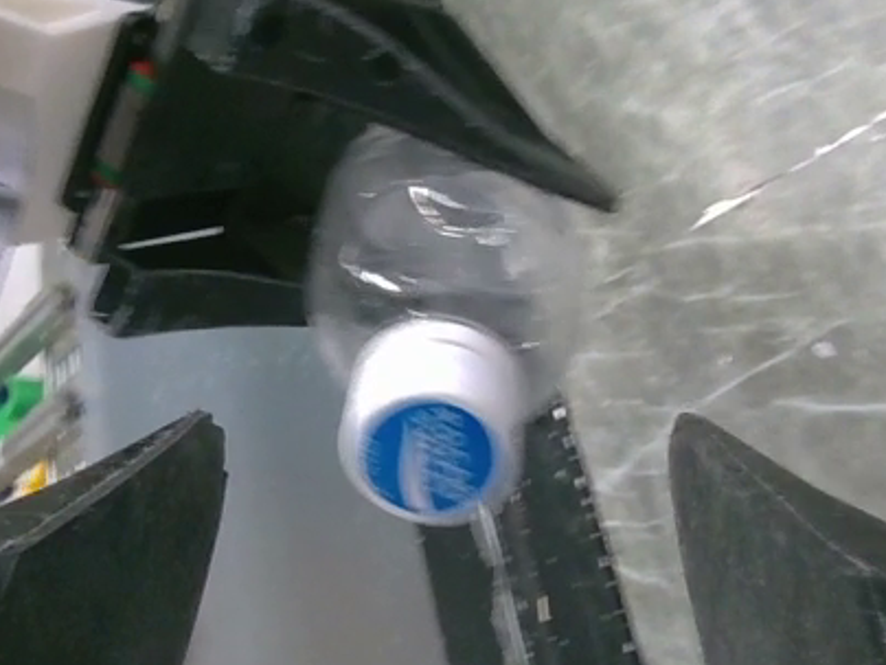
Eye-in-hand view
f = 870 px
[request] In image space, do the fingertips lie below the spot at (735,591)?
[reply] No.
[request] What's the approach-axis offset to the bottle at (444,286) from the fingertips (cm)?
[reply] 3.4 cm.
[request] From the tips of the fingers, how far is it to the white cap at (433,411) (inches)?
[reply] 0.3 in.
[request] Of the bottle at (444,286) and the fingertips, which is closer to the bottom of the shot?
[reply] The fingertips.
